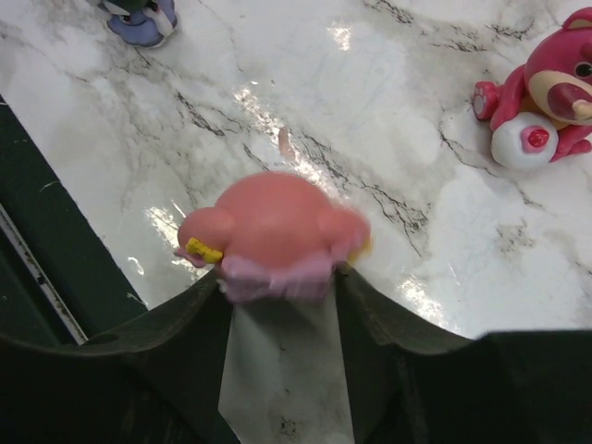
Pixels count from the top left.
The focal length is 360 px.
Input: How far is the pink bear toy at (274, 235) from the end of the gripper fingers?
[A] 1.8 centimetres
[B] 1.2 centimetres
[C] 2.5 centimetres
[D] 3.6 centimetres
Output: [D] 3.6 centimetres
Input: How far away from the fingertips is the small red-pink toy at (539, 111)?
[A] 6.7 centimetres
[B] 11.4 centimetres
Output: [B] 11.4 centimetres
